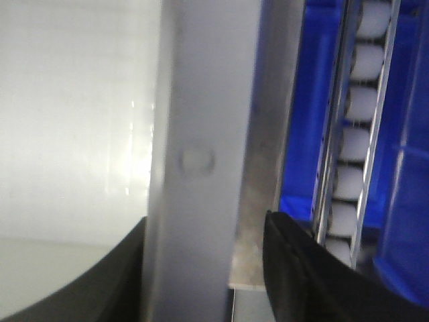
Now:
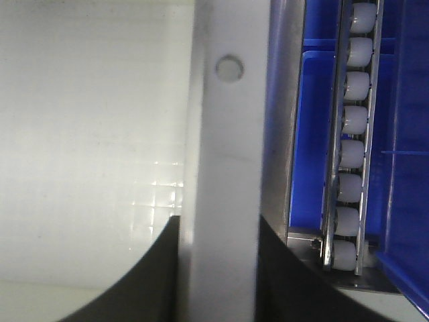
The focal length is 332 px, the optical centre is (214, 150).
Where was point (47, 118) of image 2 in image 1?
out of view
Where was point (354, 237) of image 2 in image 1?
[349, 236]
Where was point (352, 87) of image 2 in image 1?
[360, 64]
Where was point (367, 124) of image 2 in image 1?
[374, 109]
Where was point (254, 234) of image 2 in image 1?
moved
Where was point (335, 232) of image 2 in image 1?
[329, 230]
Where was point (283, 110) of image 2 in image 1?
[278, 93]
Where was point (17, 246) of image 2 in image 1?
out of view
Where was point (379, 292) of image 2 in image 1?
hidden
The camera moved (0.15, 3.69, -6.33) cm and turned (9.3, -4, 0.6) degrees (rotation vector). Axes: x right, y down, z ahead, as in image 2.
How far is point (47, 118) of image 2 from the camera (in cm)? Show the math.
In image 1: out of view, so can't triangulate
Depth ~ 30.1 cm
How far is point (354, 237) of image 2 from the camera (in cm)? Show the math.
In image 1: (349, 236)
Lens distortion: small
With the camera's turn undone = (349, 236) rotated by (-9.3, 4, -0.6) degrees = (387, 299)
Disparity in y = 299 - 237 = 62 px
Pixels from centre = 299 - 150 = 149 px
Depth = (focal length * move down - pixels from centre * move ahead) / disparity = (332 * 3.69 - 149 * (-6.33)) / 62 = (1225.08 - (-943.17)) / 62 = 2168.25 / 62 = 35.0 cm
